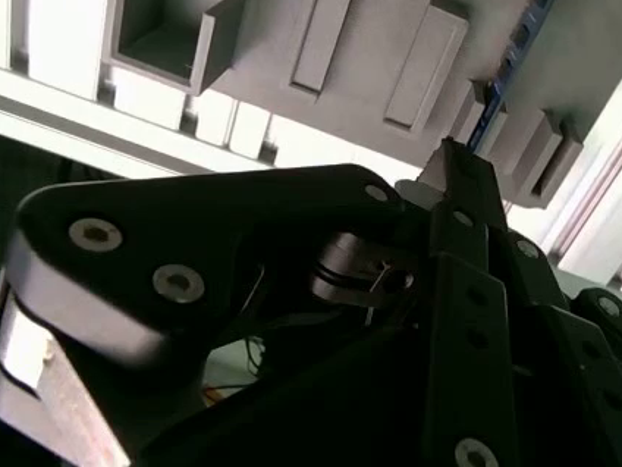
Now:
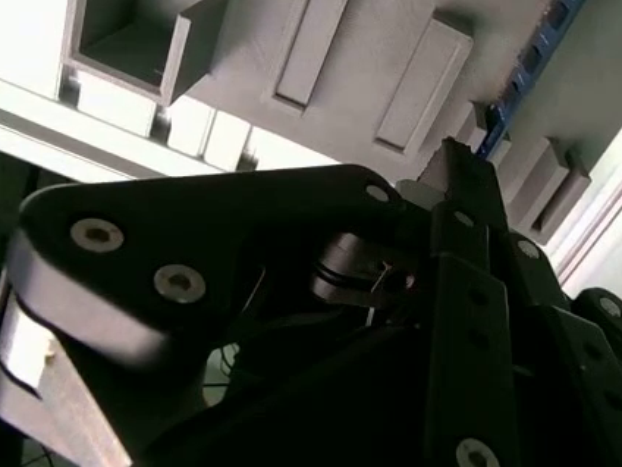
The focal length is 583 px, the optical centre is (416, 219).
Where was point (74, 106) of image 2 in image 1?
[110, 105]
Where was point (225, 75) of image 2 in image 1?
[245, 68]
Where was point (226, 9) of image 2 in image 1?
[244, 8]
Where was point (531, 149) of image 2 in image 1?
[527, 121]
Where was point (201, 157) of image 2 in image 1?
[226, 146]
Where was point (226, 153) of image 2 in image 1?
[249, 141]
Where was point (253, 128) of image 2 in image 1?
[272, 116]
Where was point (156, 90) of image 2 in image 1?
[187, 83]
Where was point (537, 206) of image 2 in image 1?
[536, 170]
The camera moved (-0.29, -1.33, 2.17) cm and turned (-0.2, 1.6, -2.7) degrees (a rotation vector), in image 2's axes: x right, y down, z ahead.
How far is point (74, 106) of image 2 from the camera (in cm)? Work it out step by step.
In image 1: (110, 105)
Lens distortion: small
Without the rotation = (110, 105) rotated by (0.2, -1.6, 2.7) degrees = (95, 86)
Parallax in x = 95 - 74 = 21 px
Pixels from centre = 95 - 416 = -321 px
Depth = (focal length · move right - pixels from centre · move ahead) / parallax = (583 · (-0.29) - (-321) · 2.17) / 21 = (-169.07 - (-696.57)) / 21 = 527.5 / 21 = 25.1 cm
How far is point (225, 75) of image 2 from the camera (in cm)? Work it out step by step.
In image 1: (245, 68)
Lens distortion: small
Without the rotation = (245, 68) rotated by (0.2, -1.6, 2.7) degrees = (234, 56)
Parallax in y = 56 - 75 = -19 px
Pixels from centre = 56 - 219 = -163 px
Depth = (focal length · move down - pixels from centre · move ahead) / parallax = (583 · (-1.33) - (-163) · 2.17) / (-19) = (-775.39 - (-353.71)) / (-19) = -421.68 / (-19) = 22.2 cm
